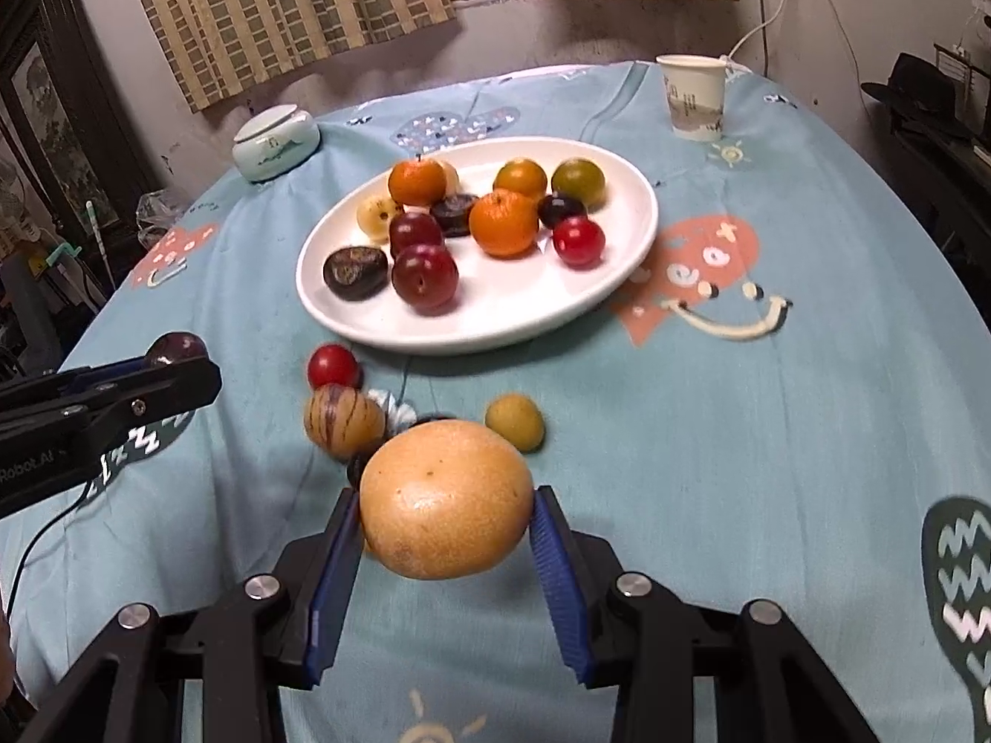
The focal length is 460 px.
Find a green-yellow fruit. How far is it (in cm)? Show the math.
Position in the image: (512, 416)
Edges: (492, 401), (543, 438)
Size in pixels = √((543 − 492)² + (438 − 401)²) = 63 px
True size ≈ 2.8 cm
Distance from the camera = focal length × true size / size in pixels = 460 × 2.8 / 63 = 20.4 cm
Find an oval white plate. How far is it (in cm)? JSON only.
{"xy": [507, 302], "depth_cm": 27.1}
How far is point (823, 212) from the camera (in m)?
0.241
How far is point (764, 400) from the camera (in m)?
0.184
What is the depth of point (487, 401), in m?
0.234
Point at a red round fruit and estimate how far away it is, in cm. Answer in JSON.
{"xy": [577, 238], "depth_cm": 25.7}
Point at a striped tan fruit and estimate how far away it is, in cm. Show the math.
Position in the image: (342, 419)
Edges: (323, 449), (363, 394)
Size in pixels = √((363 − 323)² + (449 − 394)²) = 68 px
True size ≈ 3.3 cm
Distance from the camera = focal length × true size / size in pixels = 460 × 3.3 / 68 = 22.3 cm
